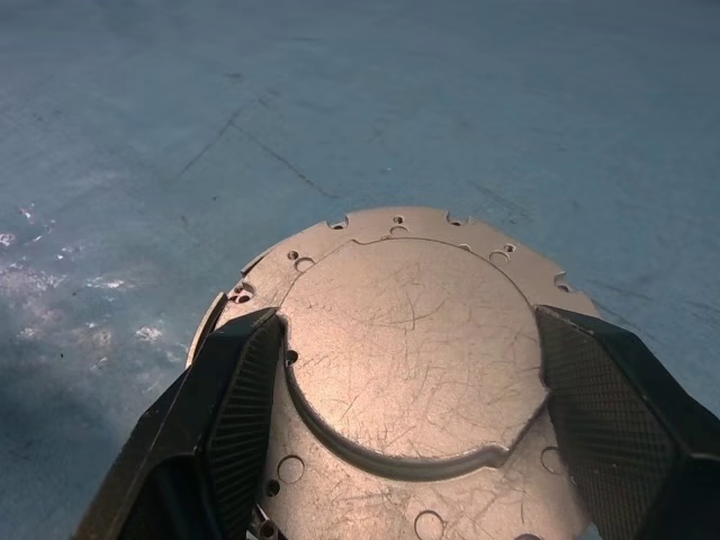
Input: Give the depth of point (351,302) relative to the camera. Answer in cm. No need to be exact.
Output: 10 centimeters, roughly.
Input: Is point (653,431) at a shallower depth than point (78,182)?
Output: yes
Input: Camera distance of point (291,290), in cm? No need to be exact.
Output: Close to 11 centimeters.
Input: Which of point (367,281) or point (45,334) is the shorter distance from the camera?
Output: Closer: point (367,281)
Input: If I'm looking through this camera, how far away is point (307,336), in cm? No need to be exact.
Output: Point (307,336) sits about 10 centimeters away.
